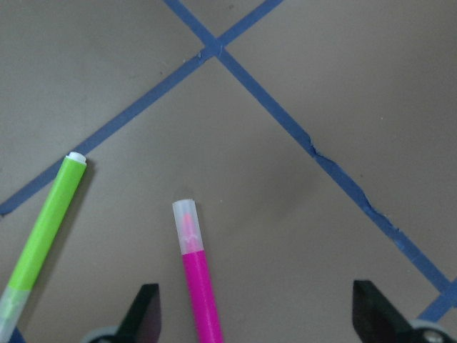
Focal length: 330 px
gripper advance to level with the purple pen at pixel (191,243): 5.7 cm
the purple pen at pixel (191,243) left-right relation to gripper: left
